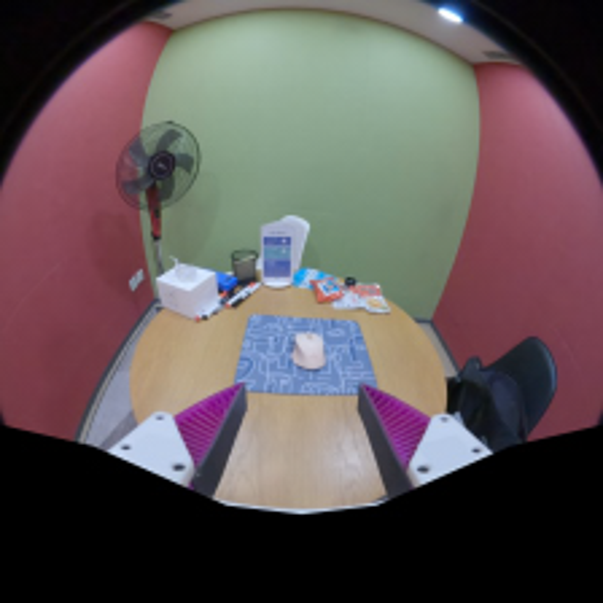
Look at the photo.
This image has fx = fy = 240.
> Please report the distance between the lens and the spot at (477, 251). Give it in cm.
Roughly 129 centimetres from the viewpoint.
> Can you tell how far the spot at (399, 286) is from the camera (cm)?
About 171 centimetres.
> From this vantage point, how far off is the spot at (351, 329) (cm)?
It's 62 centimetres away.
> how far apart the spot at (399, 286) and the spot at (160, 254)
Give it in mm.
Roughly 1666 millimetres in a straight line.
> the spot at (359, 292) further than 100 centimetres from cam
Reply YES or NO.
NO
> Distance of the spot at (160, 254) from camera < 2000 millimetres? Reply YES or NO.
YES
